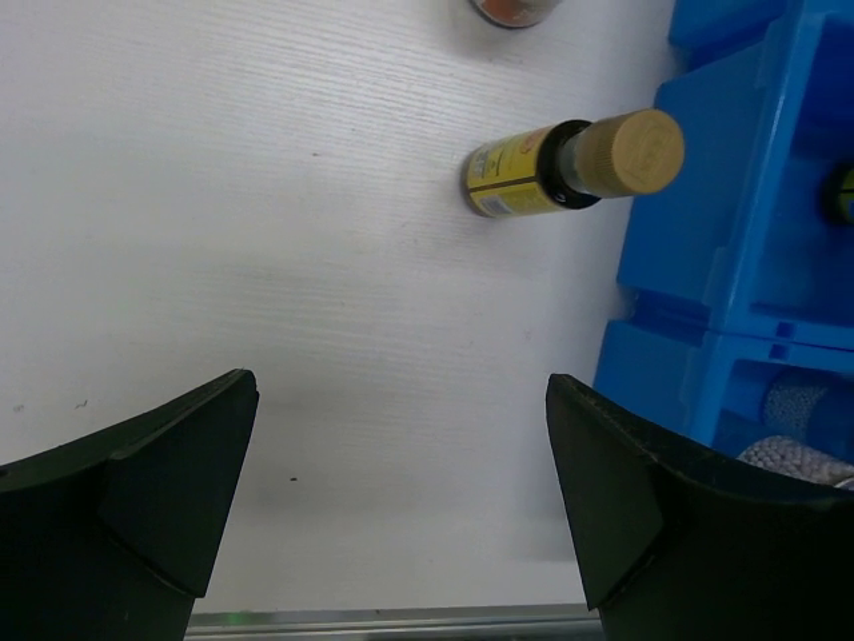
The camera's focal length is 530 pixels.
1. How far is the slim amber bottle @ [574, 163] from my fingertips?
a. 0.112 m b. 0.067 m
a.
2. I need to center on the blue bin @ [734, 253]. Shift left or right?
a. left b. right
b.
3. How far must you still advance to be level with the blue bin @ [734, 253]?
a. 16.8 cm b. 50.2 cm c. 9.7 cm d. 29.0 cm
c.
